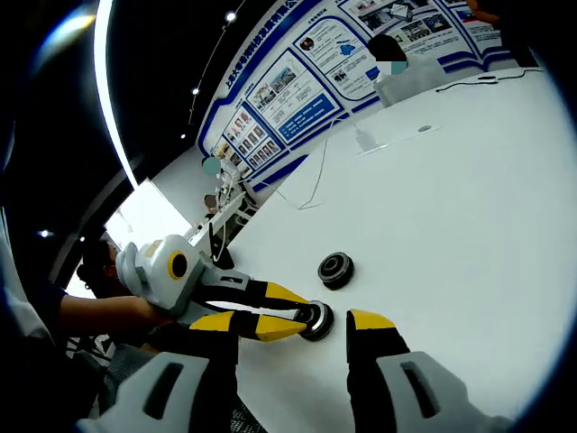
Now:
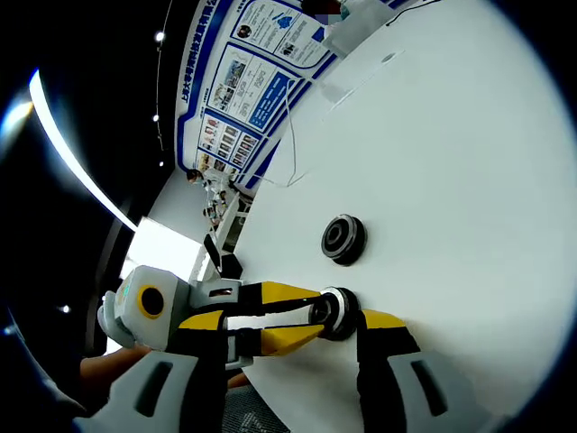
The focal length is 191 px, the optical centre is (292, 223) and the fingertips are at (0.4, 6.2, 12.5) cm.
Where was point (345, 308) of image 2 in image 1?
[324, 318]
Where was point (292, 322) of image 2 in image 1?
[282, 316]
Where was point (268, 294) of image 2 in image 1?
[270, 291]
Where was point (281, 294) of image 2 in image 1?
[280, 294]
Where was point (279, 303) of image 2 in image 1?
[278, 300]
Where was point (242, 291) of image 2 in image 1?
[250, 284]
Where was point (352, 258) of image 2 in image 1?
[338, 286]
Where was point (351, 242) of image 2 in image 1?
[341, 274]
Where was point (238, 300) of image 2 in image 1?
[245, 289]
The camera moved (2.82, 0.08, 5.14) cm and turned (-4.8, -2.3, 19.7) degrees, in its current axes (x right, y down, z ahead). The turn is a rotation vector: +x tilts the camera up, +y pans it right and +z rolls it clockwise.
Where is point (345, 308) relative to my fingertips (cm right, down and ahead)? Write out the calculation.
Match in image 1: (324, 318)
Lens distortion: small
Corrected for the turn = (324, 318) rotated by (4.8, 2.3, -19.7) degrees = (357, 283)
Parallax in y = 283 - 308 = -25 px
Pixels from centre = 283 - 223 = 60 px
Depth = (focal length · move down - pixels from centre · move ahead) / parallax = (191 · 0.08 - 60 · 5.14) / (-25) = (15.28 - 308.4) / (-25) = -293.12 / (-25) = 11.7 cm
Right of the camera ≈ 3.6 cm
Down from the camera ≈ 5.8 cm
Offset = (right, down, depth) - fingertips = (3.6, 5.8, 11.7) - (0.4, 6.2, 12.5) = (3.2, -0.4, -0.8) cm
Would the fingertips close on that exact spot? maybe
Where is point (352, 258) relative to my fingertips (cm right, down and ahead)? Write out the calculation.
Match in image 1: (338, 286)
Lens distortion: too large to triangulate
Estimated depth ≈ 15.4 cm
Right of the camera ≈ 5.1 cm
Down from the camera ≈ 3.0 cm
Offset = (right, down, depth) - fingertips = (5.1, 3.0, 15.4) - (0.4, 6.2, 12.5) = (4.7, -3.2, 2.9) cm
Would the fingertips close on that exact spot? no
